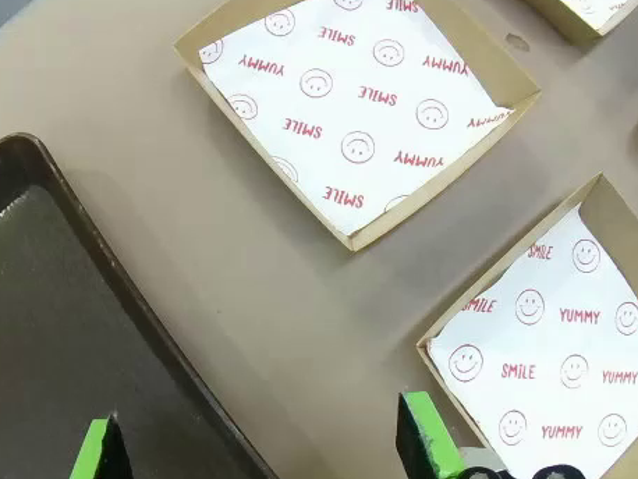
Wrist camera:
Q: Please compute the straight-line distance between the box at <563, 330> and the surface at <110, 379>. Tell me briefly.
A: Around 0.235 meters, point to point.
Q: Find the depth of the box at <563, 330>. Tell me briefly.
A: Its depth is about 0.240 meters.
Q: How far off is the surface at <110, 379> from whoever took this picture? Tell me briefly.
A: Roughly 0.233 meters from the viewpoint.
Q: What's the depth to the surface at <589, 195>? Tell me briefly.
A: 0.241 meters from the camera.
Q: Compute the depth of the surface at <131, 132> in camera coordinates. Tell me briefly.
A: Around 0.263 meters.
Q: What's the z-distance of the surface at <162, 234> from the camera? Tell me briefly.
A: About 0.251 meters from the camera.
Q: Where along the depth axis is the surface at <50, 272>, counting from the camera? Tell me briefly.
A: Approximately 0.245 meters.
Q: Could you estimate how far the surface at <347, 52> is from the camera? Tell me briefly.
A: I'd say 0.270 meters.
